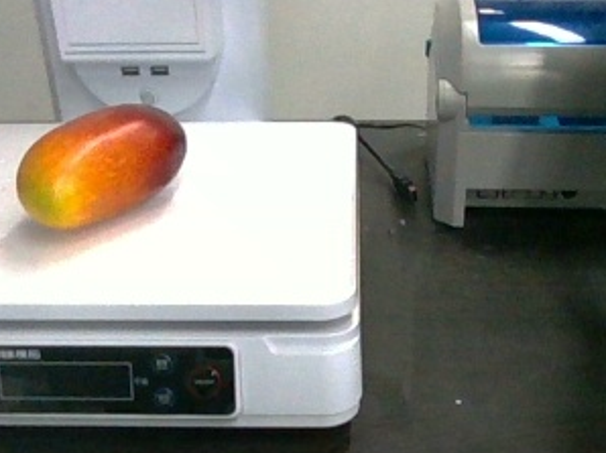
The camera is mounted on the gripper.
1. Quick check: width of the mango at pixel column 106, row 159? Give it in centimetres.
6.0 cm.
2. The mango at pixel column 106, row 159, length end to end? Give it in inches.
3.9 in.
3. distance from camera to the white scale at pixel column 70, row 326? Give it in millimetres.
400 mm.
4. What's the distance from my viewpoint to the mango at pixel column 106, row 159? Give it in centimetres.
44.5 cm.
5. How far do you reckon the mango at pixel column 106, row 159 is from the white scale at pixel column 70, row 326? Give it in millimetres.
100 mm.
